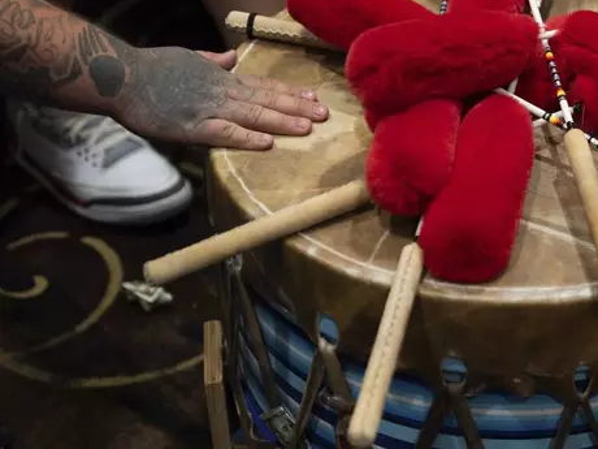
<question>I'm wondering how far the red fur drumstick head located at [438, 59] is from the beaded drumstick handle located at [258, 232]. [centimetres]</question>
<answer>20.2 centimetres.</answer>
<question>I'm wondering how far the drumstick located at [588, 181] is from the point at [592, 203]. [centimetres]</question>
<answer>2.3 centimetres.</answer>
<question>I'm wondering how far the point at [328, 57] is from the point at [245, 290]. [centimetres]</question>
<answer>25.6 centimetres.</answer>
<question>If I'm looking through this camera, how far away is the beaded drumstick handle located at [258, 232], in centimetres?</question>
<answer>108.3 centimetres.</answer>
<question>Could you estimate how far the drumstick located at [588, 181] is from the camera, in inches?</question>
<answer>42.8 inches.</answer>
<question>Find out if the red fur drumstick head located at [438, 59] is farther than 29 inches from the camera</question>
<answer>Yes.</answer>
